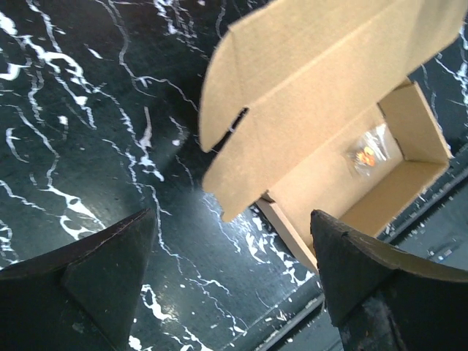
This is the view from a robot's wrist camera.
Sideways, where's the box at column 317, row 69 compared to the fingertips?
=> 5.2 cm right.
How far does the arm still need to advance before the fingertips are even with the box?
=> Approx. 8.0 cm.
